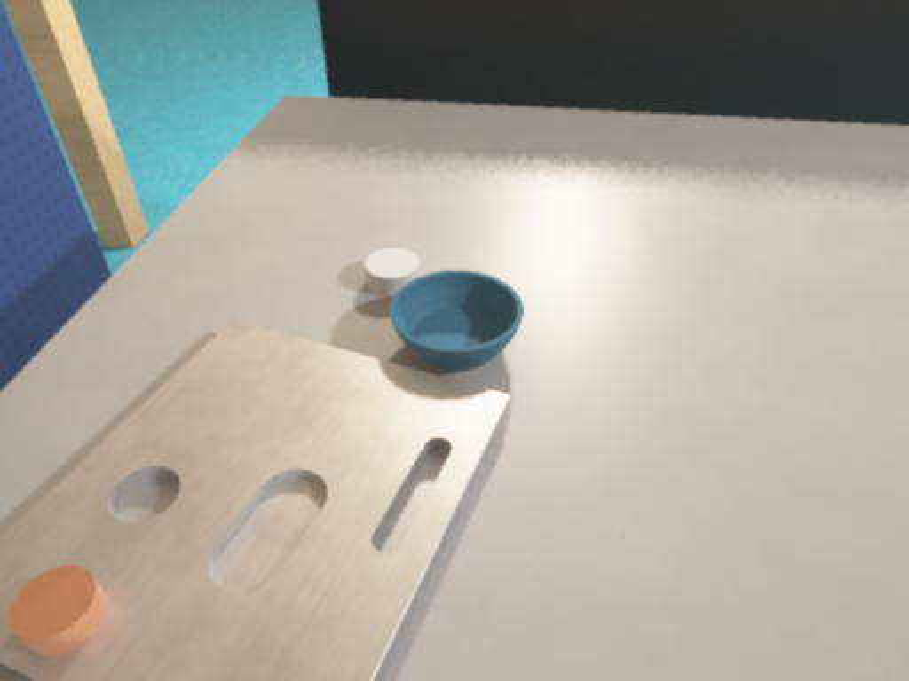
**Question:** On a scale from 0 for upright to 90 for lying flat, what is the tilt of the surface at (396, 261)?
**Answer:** 90 degrees

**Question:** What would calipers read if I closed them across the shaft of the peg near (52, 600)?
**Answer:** 1.2 in

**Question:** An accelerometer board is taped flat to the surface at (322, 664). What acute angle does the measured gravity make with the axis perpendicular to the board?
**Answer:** 0 degrees

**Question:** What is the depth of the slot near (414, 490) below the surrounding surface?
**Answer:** 0.4 in

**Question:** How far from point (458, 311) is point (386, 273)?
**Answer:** 2.2 in

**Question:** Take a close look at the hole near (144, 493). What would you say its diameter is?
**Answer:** 1.2 in

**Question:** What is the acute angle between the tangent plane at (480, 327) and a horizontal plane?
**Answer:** 0 degrees

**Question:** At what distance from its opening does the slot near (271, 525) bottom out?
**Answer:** 0.2 in

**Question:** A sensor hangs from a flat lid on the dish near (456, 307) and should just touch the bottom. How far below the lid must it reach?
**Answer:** 0.8 in

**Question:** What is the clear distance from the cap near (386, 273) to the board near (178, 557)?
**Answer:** 2.8 in

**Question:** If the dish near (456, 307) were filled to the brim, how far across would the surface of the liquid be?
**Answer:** 2.8 in

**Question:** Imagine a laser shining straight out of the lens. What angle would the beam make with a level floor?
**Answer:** 40 degrees

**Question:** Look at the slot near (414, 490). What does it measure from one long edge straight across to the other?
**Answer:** 0.5 in

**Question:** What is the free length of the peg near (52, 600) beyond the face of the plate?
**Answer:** 0.5 in

